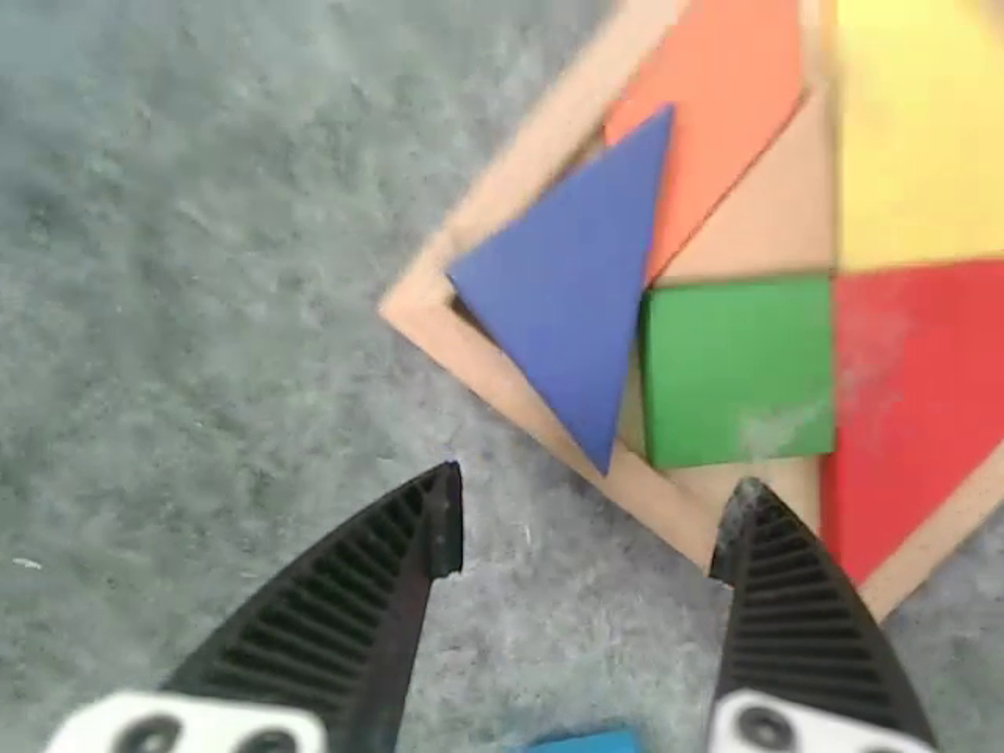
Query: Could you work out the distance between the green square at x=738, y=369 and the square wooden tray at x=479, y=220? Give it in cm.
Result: 5.6 centimetres
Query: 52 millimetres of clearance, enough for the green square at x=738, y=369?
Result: yep
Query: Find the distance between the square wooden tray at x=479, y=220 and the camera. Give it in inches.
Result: 5.2 inches
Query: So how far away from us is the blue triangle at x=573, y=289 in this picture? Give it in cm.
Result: 12.8 centimetres
